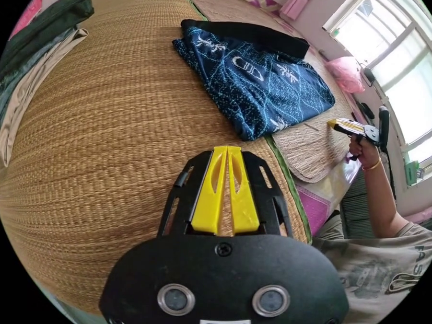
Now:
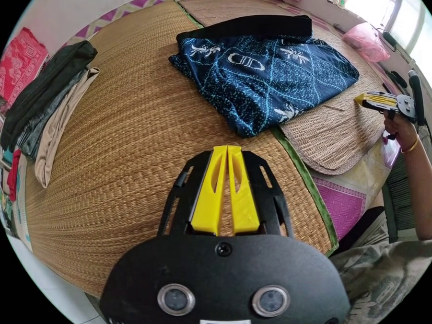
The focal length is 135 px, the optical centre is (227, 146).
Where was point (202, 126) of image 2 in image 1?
[204, 122]
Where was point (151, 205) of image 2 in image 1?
[145, 205]
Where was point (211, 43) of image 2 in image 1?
[215, 39]
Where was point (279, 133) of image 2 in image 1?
[271, 141]
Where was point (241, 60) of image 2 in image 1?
[245, 65]
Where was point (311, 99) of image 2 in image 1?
[297, 116]
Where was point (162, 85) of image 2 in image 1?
[162, 68]
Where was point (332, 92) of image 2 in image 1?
[312, 113]
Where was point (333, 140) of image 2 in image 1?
[309, 154]
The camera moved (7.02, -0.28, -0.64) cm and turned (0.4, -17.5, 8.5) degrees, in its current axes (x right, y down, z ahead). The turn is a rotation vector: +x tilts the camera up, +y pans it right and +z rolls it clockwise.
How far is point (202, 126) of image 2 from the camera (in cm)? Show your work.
Match in image 1: (204, 122)
Lens distortion: small
With the camera's turn undone = (204, 122) rotated by (-0.4, 17.5, -8.5) degrees = (242, 124)
Parallax in x = 242 - 202 = 40 px
Pixels from centre = 242 - 227 = 15 px
Depth = (focal length * move right - pixels from centre * move ahead) / parallax = (135 * 7.02 - 15 * (-0.64)) / 40 = (947.7 - (-9.6)) / 40 = 957.3 / 40 = 23.9 cm
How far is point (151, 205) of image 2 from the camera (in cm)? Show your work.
Match in image 1: (145, 205)
Lens distortion: too large to triangulate
Depth ~ 17.3 cm
